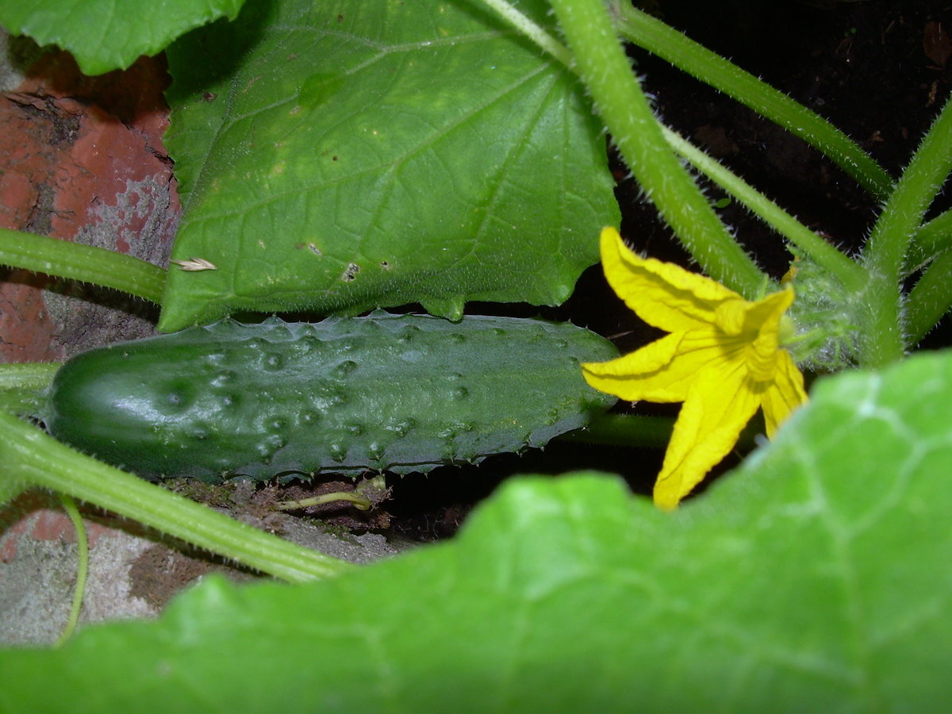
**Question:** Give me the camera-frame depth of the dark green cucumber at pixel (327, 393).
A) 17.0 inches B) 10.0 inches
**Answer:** B)

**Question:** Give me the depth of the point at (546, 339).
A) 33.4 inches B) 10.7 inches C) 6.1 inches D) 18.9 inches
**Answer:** B)

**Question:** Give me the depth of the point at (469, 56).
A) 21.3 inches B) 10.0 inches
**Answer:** B)

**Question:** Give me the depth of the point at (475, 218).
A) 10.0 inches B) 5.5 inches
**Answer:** A)

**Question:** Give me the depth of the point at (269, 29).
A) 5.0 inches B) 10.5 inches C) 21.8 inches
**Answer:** B)

